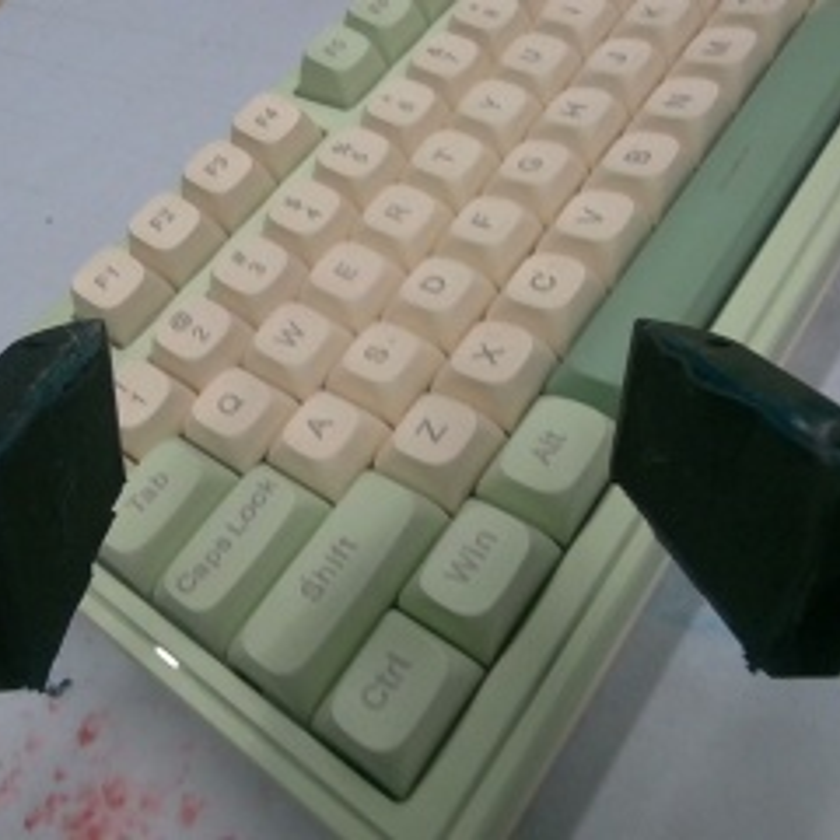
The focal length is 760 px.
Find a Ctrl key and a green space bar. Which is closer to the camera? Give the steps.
Ctrl key: pixel (397, 698), depth ≈ 11.1 cm
Green space bar: pixel (680, 274), depth ≈ 13.9 cm
Depths: 11.1 < 13.9
Closer to the camera: Ctrl key
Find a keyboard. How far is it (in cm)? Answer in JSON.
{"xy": [526, 173], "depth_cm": 16.1}
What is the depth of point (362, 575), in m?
0.122
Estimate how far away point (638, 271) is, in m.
0.142
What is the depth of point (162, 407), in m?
0.150
